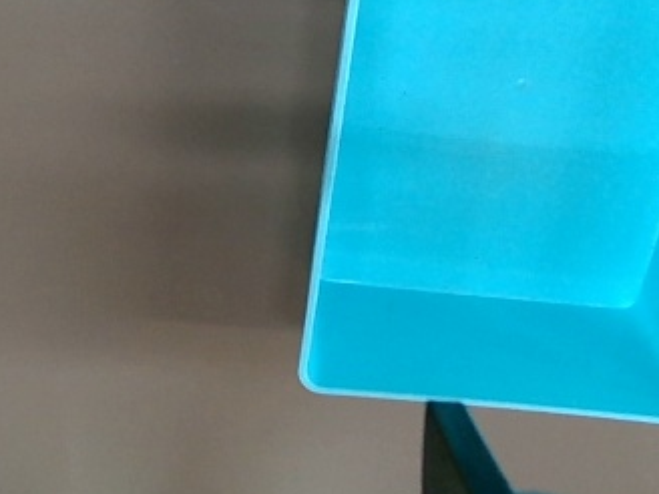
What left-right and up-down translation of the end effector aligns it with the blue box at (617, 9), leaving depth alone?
225 mm to the right, 101 mm up
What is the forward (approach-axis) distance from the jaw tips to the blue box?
About 298 mm
